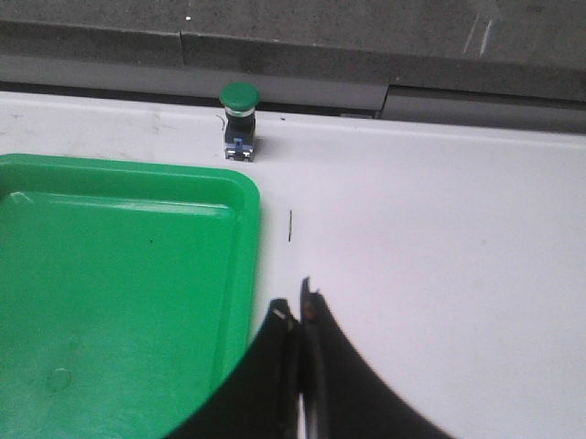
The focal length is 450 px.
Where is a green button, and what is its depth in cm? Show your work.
Pixel: (239, 96)
Opposite edges: (220, 96), (259, 96)
Apparent span = 259 - 220 = 39 px
Actual span ≈ 3.7 cm
Depth = focal length × actual span / apparent span = 450 × 3.7 / 39 = 42.7 cm
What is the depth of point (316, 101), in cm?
53.3
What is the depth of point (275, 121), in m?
0.523
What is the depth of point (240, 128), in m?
0.446
